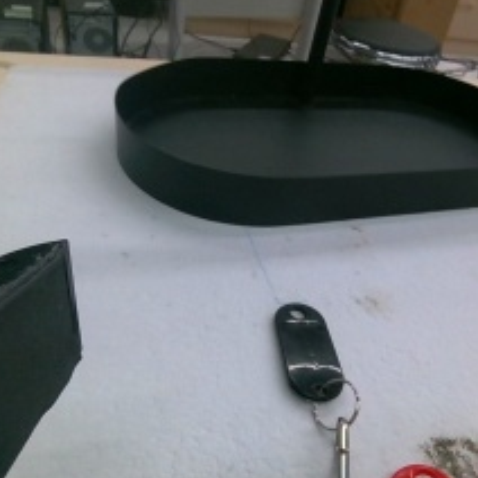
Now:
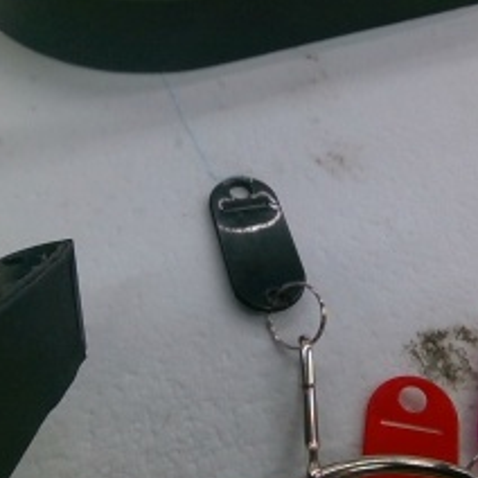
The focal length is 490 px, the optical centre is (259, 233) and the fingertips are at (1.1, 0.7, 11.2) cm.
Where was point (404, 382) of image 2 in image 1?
[419, 469]
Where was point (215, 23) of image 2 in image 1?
[289, 196]
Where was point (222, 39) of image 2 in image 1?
[292, 207]
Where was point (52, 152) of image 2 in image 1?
[163, 268]
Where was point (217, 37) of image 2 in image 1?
[289, 206]
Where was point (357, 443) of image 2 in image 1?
out of view
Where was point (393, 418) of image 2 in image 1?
out of view
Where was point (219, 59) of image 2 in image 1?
[288, 221]
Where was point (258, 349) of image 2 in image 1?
[303, 428]
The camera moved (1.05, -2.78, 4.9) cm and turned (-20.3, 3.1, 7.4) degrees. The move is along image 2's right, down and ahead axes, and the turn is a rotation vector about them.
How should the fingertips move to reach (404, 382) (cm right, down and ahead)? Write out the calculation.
Same point in image 1: (419, 469)
Lens distortion: small
With the camera's turn undone = (419, 469) rotated by (20.3, -3.1, -7.4) degrees = (393, 260)
Disparity in y = 260 - 382 = -122 px
Pixels from centre = 260 - 233 = 27 px
Depth = (focal length * move down - pixels from centre * move ahead) / disparity = (490 * (-2.78) - 27 * 4.9) / (-122) = (-1362.2 - 132.3) / (-122) = -1494.5 / (-122) = 12.2 cm
Right of the camera = (x - centre x) * depth / focal length = (404 - 259) * 12.2 / 490 = 3.6 cm
Down from the camera = (y - centre y) * depth / focal length = (382 - 233) * 12.2 / 490 = 3.7 cm
From the fingertips = (right, down, depth) - fingertips = (3.6, 3.7, 12.2) - (1.1, 0.7, 11.2) = (2.5, 3.0, 1.0) cm
Between the fingers? no
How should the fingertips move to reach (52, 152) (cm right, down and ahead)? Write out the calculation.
Same point in image 1: (163, 268)
Lens distortion: small
With the camera's turn undone = (163, 268) rotated by (20.3, -3.1, -7.4) degrees = (125, 105)
Disparity in x = 125 - 52 = 73 px
Pixels from centre = 125 - 259 = -134 px
Depth = (focal length * move right - pixels from centre * move ahead) / disparity = (490 * 1.05 - (-134) * 4.9) / 73 = (514.5 - (-656.6)) / 73 = 1171.1 / 73 = 16.0 cm
Right of the camera = (x - centre x) * depth / focal length = (52 - 259) * 16.0 / 490 = -6.8 cm
Down from the camera = (y - centre y) * depth / focal length = (152 - 233) * 16.0 / 490 = -2.6 cm
From the fingertips = (right, down, depth) - fingertips = (-6.8, -2.6, 16.0) - (1.1, 0.7, 11.2) = (-7.9, -3.3, 4.8) cm
Between the fingers? no
